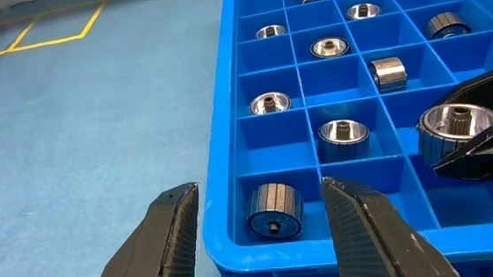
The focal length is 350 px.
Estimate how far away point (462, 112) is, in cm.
17.2
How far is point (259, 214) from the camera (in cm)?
19.8
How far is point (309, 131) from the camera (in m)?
0.240
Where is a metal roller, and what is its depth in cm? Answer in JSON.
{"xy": [276, 203], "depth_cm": 19.8}
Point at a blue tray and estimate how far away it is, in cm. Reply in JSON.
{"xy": [257, 149], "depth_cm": 28.0}
